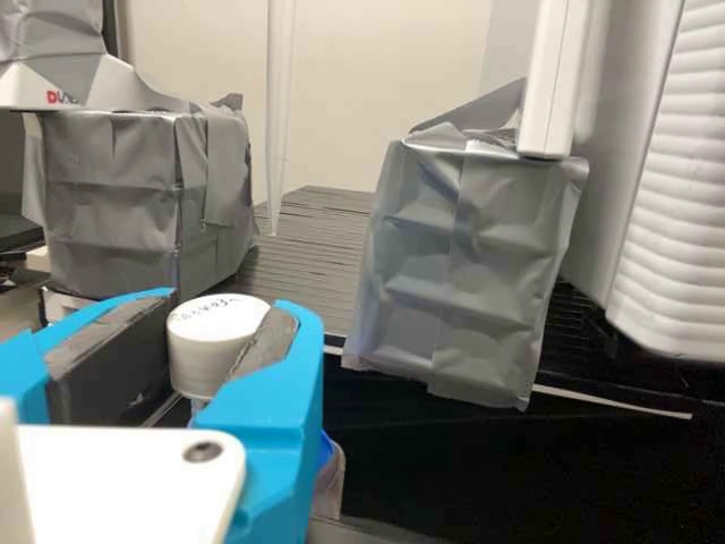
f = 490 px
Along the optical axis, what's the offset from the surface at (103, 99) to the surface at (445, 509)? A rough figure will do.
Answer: 0.07 m.
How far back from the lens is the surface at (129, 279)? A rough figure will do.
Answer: 0.30 m.
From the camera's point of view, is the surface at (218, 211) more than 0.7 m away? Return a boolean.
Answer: False
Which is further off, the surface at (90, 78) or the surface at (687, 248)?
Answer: The surface at (90, 78).
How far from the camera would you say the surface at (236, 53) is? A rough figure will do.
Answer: 0.80 m.
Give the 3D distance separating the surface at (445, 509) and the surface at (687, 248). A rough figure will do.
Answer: 0.27 m.
